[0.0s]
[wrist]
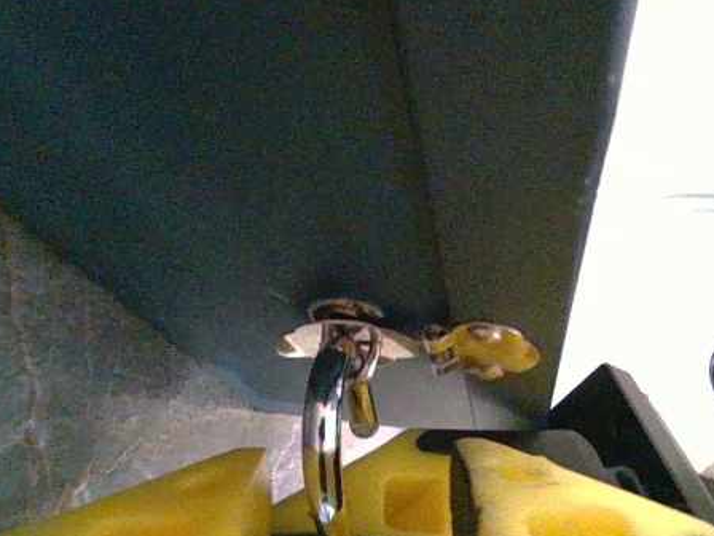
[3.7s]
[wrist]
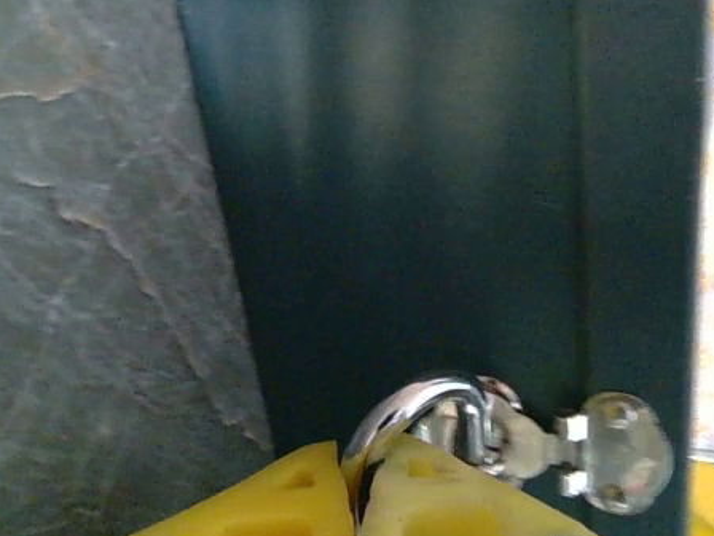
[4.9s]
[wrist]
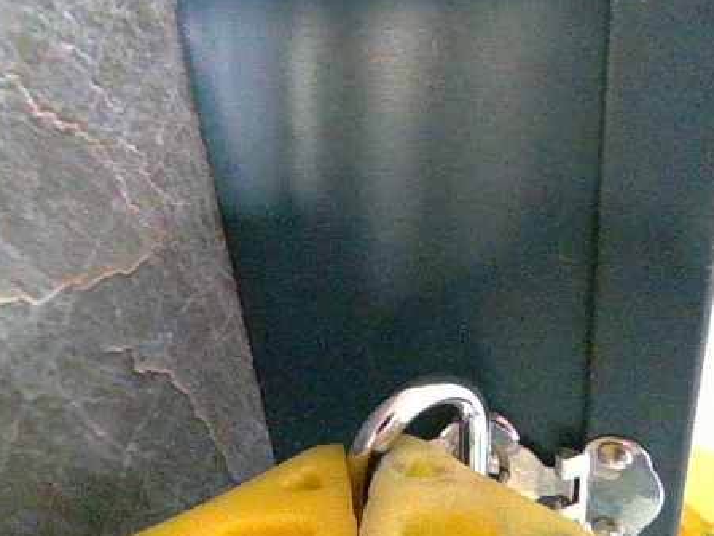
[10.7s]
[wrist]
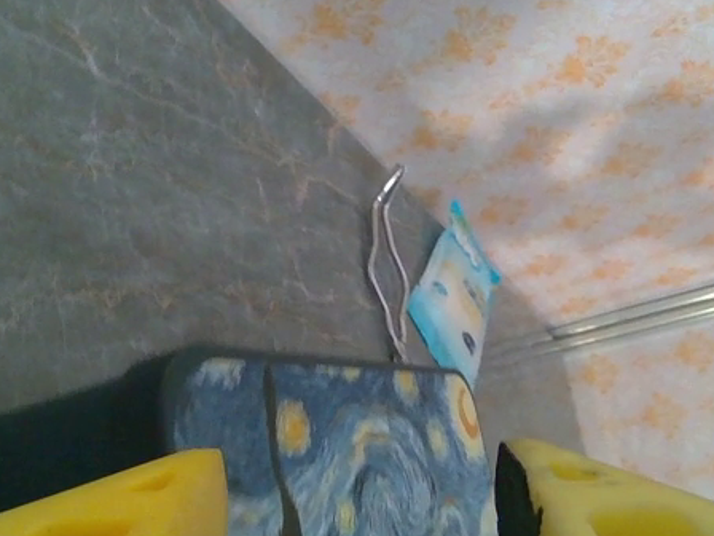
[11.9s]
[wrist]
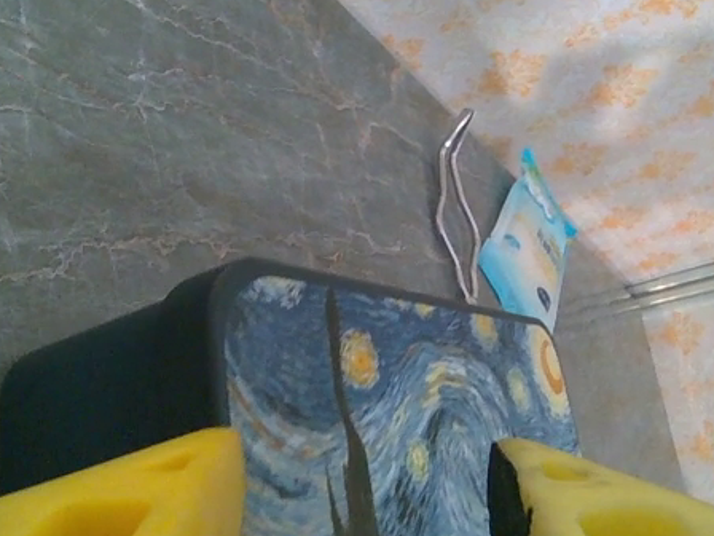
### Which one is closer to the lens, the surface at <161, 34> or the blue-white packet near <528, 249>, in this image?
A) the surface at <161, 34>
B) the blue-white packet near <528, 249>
A

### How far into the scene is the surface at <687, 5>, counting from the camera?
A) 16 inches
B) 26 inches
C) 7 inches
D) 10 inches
A

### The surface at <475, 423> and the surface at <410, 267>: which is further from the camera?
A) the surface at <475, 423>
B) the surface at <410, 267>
B

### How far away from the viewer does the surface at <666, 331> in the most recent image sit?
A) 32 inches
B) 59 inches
A

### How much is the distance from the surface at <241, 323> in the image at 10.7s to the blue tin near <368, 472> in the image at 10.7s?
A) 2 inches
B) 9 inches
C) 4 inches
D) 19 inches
C

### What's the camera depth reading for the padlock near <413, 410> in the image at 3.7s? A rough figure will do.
3 inches

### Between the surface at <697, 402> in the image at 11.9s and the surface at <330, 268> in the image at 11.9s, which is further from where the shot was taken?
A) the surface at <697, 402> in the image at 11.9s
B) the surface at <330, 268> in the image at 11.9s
A

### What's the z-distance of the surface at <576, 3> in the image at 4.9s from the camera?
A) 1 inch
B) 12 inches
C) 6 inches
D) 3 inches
D

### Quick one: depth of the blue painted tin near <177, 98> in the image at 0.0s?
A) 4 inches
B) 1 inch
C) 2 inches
C

